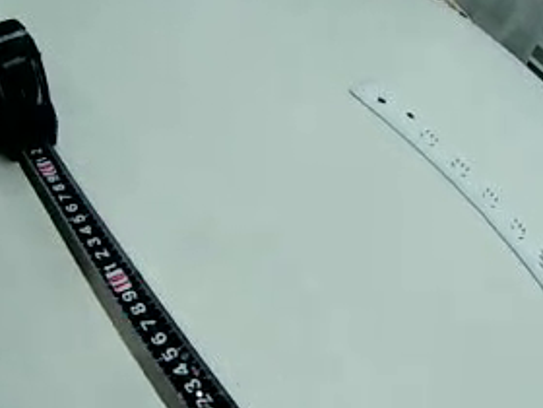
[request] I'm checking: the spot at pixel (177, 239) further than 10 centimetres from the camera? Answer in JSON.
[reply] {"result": true}
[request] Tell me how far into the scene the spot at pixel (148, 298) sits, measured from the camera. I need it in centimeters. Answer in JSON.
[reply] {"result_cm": 20.3}
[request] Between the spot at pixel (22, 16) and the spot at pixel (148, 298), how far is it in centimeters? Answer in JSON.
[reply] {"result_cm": 37.8}
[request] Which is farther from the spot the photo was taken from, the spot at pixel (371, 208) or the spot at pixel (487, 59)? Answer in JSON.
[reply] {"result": "spot at pixel (487, 59)"}
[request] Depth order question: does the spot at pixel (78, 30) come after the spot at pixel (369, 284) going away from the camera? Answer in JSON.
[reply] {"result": true}
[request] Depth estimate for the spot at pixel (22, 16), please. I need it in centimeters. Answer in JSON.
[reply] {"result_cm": 36.9}
